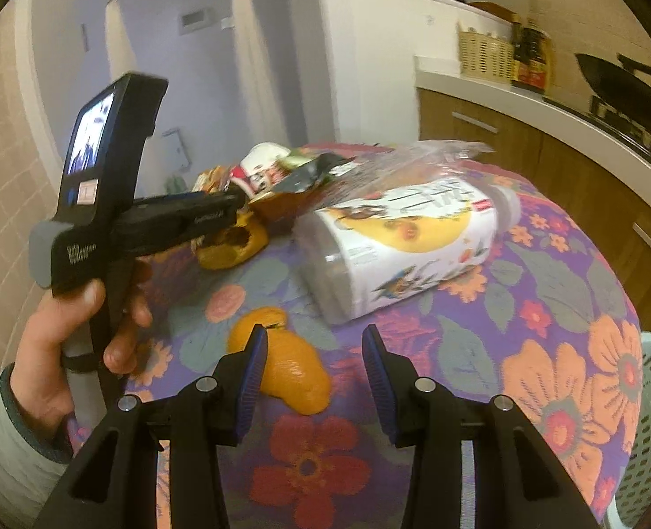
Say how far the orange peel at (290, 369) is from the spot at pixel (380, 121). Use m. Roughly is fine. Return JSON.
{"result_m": 0.70}

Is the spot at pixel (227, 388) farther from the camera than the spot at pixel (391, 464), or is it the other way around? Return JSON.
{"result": "spot at pixel (391, 464)"}

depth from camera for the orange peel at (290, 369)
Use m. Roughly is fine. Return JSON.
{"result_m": 0.14}

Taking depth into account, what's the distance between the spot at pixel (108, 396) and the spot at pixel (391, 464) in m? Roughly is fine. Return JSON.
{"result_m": 0.18}

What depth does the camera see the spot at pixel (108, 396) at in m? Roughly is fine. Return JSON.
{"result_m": 0.12}

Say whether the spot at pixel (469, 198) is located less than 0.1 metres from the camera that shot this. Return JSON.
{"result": false}

